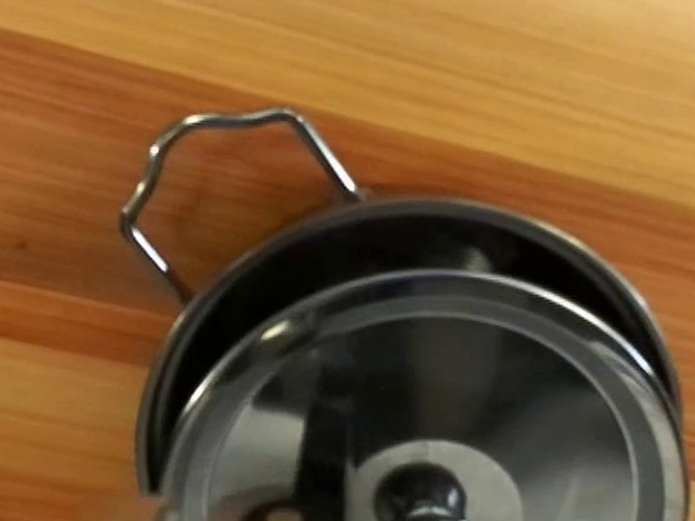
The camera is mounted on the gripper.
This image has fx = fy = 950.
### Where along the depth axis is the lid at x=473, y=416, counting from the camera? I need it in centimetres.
about 15.8 cm

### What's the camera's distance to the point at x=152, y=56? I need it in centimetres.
about 17.3 cm

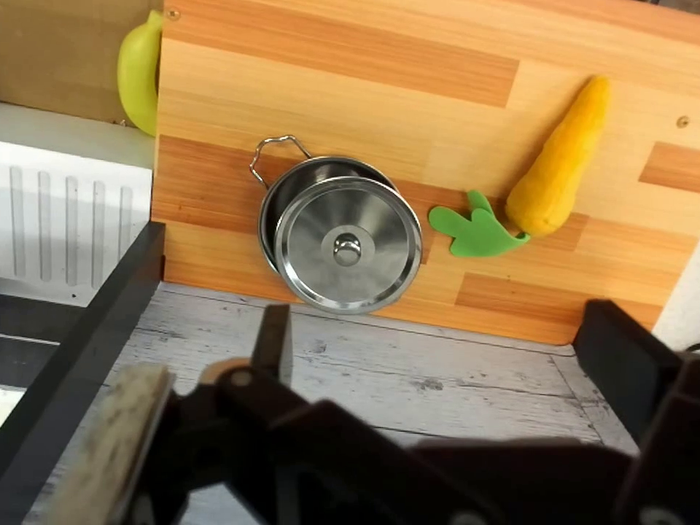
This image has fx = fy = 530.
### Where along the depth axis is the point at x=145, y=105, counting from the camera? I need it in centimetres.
about 41.8 cm

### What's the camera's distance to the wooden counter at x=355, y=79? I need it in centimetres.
about 33.7 cm

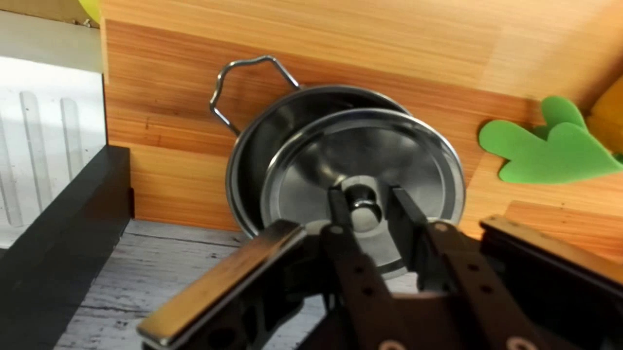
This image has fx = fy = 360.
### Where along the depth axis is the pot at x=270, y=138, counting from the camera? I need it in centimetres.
about 17.1 cm

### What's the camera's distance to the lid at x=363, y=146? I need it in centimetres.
about 16.2 cm

